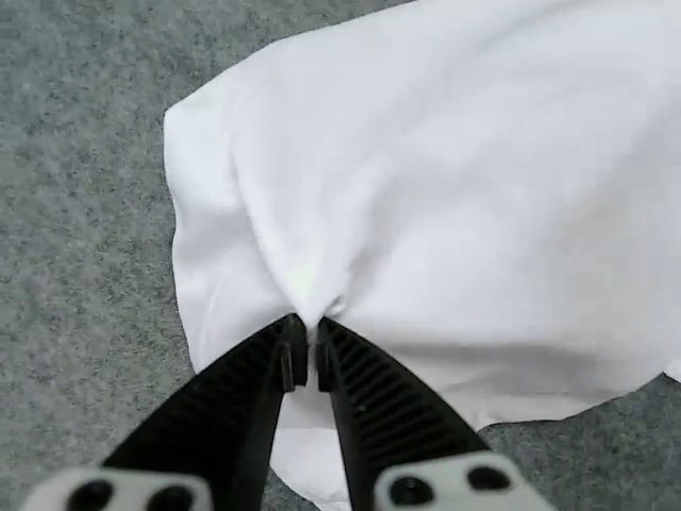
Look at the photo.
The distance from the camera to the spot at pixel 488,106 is 6 in.
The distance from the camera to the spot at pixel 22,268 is 9 in.
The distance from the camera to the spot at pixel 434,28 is 7 in.
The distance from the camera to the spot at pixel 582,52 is 7 in.
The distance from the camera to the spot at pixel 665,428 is 9 in.
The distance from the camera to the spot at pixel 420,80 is 6 in.
